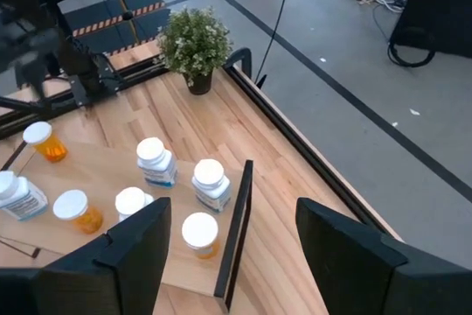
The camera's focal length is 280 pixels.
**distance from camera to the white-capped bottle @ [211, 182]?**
14.5 inches.

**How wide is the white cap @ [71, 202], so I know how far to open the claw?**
1.9 inches.

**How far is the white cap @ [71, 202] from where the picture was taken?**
15.2 inches.

